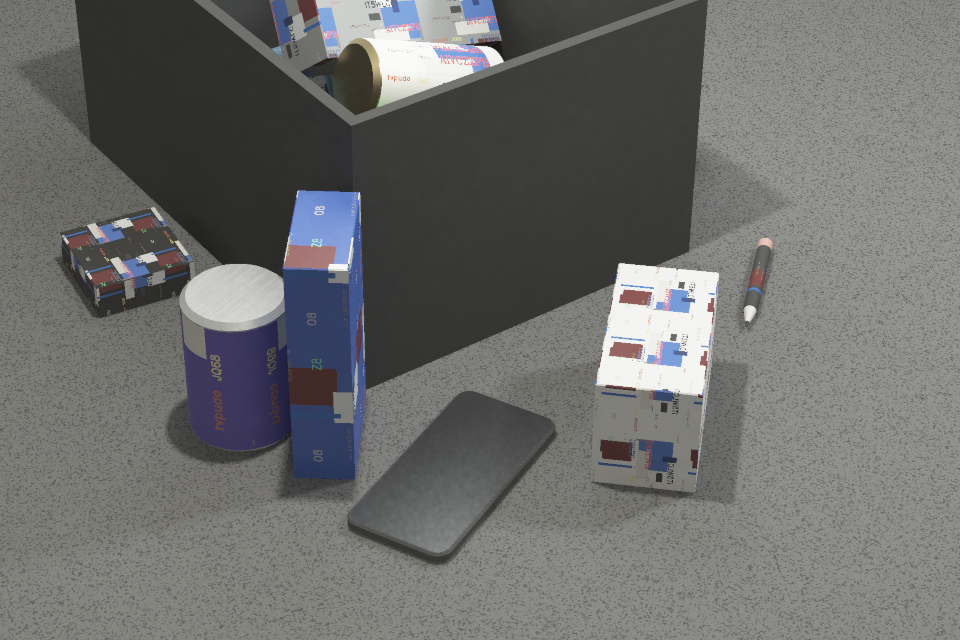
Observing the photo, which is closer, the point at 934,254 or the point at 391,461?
the point at 391,461

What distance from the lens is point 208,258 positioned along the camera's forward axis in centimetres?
174.2

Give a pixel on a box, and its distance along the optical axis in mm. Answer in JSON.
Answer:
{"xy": [654, 378], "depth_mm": 1492}

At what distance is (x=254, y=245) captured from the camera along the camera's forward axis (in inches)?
65.89

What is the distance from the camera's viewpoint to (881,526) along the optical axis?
1504 mm

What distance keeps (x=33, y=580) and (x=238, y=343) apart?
0.200 metres

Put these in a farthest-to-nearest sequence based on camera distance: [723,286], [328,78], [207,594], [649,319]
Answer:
[328,78], [723,286], [649,319], [207,594]

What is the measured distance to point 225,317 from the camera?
58.99 inches

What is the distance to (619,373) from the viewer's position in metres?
1.496

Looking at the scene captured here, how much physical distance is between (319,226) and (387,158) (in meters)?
0.076

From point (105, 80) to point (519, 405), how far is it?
45.0 cm

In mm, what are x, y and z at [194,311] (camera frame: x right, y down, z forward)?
(-187, -6, 1503)

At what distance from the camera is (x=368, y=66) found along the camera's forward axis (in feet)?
5.513

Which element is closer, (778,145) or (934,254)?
(934,254)

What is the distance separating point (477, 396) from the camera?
159.7 centimetres

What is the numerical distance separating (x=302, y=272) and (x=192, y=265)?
276mm

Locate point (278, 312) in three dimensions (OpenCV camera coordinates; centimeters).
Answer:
(-13.2, -0.5, 150.7)

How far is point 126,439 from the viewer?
1.570 metres
